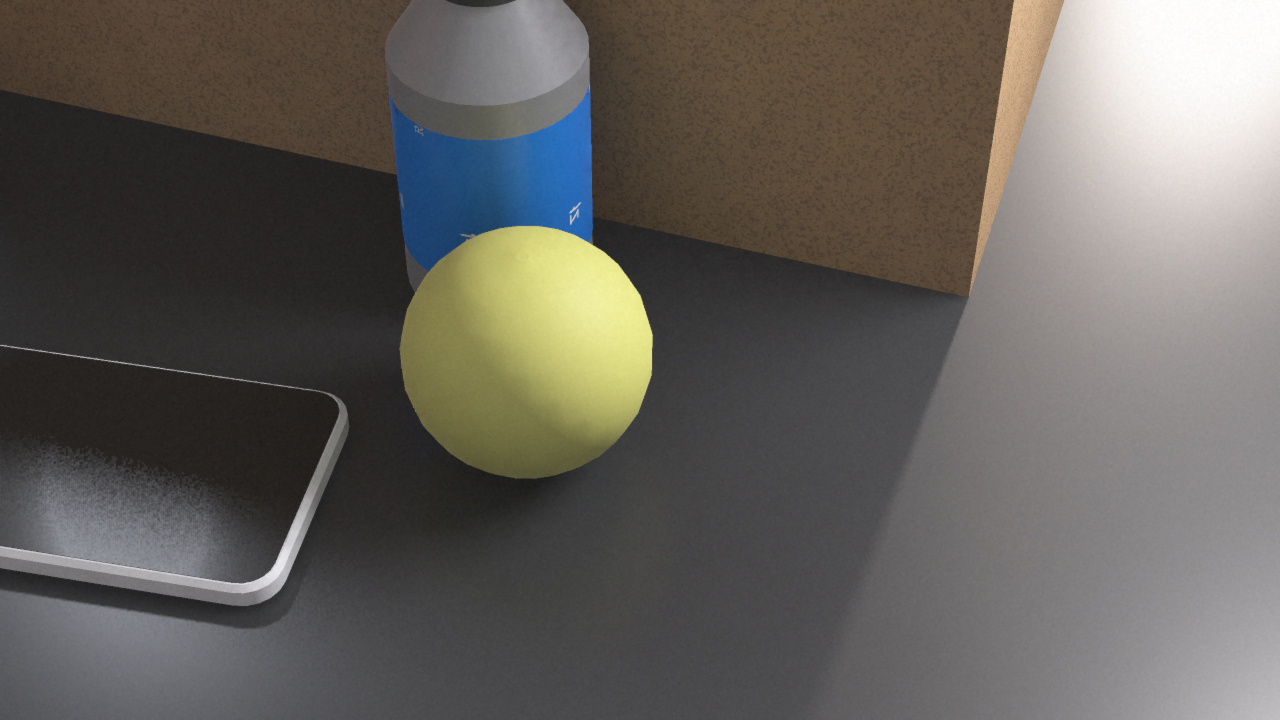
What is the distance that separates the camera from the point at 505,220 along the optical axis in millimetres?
566

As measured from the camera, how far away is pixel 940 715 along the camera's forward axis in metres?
0.493

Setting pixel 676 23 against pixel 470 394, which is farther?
pixel 676 23

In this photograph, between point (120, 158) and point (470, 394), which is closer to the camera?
point (470, 394)

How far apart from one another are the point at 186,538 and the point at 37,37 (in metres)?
0.215

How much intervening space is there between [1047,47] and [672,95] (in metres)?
0.166

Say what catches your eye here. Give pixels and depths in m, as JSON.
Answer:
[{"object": "ball", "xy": [526, 352], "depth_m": 0.504}]

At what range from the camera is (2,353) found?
57.3cm

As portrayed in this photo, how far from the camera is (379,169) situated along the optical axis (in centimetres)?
64.6

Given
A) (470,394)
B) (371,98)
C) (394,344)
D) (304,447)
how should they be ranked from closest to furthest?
(470,394) < (304,447) < (394,344) < (371,98)

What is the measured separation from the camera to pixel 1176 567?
20.77 inches

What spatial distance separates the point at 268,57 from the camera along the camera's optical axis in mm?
629

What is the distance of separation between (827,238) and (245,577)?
20.3 centimetres

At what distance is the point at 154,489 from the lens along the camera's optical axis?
0.536m

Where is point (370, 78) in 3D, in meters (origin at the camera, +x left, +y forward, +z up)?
(0.082, 0.622, 0.086)

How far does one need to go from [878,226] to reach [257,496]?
0.197 metres

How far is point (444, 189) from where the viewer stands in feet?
1.842

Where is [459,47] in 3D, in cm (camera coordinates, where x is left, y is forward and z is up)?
(4.8, 53.7, 8.3)
